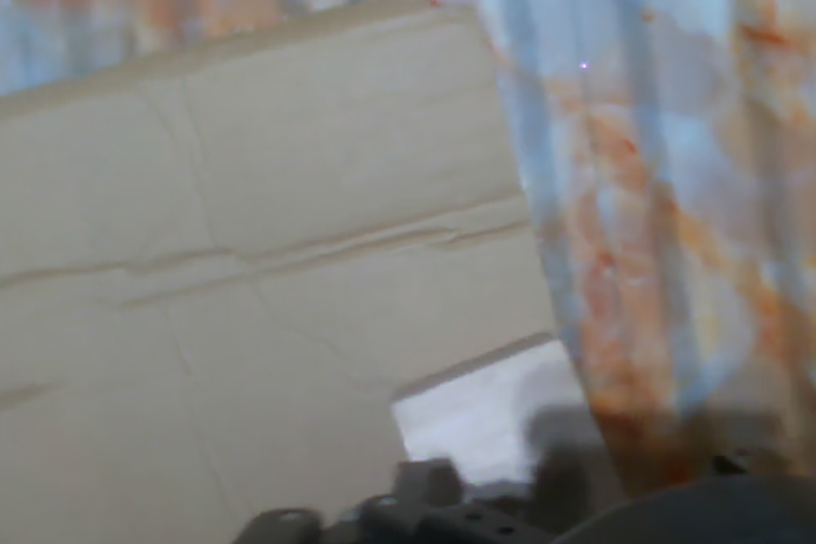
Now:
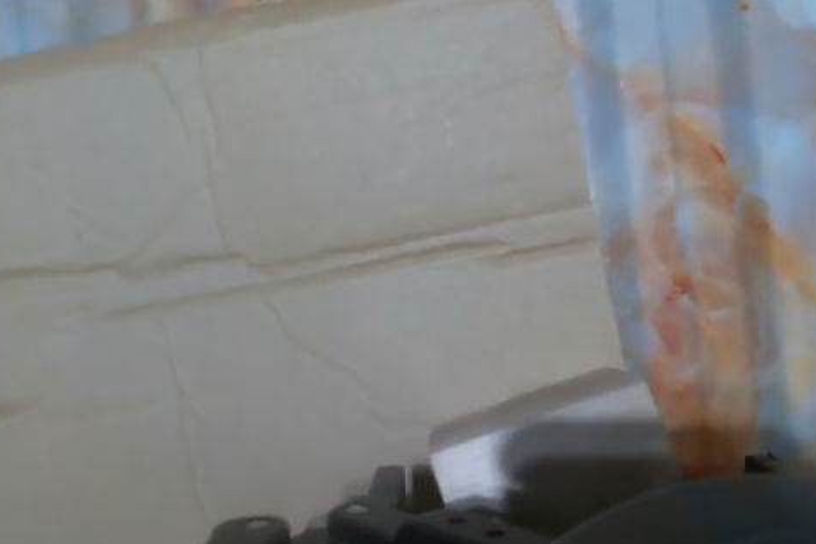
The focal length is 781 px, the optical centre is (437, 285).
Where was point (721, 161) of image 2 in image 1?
[633, 152]
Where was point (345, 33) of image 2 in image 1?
[308, 57]
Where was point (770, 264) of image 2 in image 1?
[678, 237]
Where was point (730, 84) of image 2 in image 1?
[638, 85]
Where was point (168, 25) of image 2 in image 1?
[155, 56]
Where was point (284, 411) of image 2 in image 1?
[272, 381]
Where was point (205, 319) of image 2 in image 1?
[201, 307]
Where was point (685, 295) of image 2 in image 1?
[607, 267]
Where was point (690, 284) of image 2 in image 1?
[611, 258]
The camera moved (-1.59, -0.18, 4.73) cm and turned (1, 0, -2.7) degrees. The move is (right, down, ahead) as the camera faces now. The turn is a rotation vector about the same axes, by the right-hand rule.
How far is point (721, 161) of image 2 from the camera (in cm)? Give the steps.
In image 1: (633, 152)
Lens distortion: small
With the camera's turn undone = (633, 152) rotated by (-1, 0, 2.7) degrees = (638, 175)
Shift in x = 638 - 721 = -83 px
Pixels from centre = 638 - 437 = 201 px
Depth = (focal length · move right - pixels from centre · move ahead) / shift = (781 · (-1.59) - 201 · 4.73) / (-83) = (-1241.79 - 950.73) / (-83) = -2192.52 / (-83) = 26.4 cm
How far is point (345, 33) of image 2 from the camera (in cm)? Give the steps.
In image 1: (308, 57)
Lens distortion: small
With the camera's turn undone = (308, 57) rotated by (-1, 0, 2.7) degrees = (319, 66)
Shift in y = 66 - 33 = 33 px
Pixels from centre = 66 - 285 = -219 px
Depth = (focal length · move down - pixels from centre · move ahead) / shift = (781 · (-0.18) - (-219) · 4.73) / 33 = (-140.58 - (-1035.87)) / 33 = 895.29 / 33 = 27.1 cm
